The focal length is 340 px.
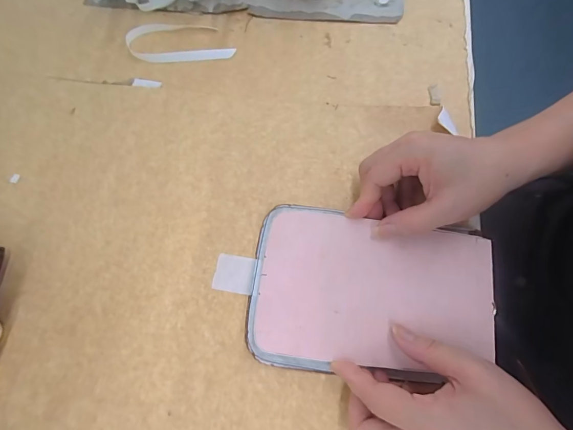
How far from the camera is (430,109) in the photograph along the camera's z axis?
0.322 metres

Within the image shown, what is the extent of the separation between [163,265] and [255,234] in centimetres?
8.3

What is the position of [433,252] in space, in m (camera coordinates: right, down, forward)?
(0.118, 0.030, 0.275)

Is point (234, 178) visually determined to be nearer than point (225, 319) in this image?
No

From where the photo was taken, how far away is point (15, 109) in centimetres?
34.6

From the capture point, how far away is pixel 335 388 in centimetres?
26.3

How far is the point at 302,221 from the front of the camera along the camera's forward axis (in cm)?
29.3

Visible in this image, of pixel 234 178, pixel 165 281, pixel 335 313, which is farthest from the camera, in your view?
pixel 234 178

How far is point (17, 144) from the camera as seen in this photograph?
0.336m

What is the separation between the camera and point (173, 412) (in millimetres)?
261

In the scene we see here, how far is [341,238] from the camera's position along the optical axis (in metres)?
0.286

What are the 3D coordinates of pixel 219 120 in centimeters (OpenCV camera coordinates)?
(-6.7, -9.5, 34.2)

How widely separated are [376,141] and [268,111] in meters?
0.111

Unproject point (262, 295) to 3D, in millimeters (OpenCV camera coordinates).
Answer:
(-19, 64, 275)

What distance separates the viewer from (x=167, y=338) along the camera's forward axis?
0.910 feet

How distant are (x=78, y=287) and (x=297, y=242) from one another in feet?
0.627

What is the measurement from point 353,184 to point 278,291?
0.120 meters

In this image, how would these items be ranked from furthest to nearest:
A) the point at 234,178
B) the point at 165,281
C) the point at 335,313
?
the point at 234,178 → the point at 165,281 → the point at 335,313

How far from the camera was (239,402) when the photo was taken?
26.3 centimetres

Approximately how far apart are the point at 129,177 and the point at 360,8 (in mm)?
308

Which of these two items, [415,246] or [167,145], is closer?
[415,246]

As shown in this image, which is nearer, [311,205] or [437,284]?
[437,284]

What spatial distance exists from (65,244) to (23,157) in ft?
0.340
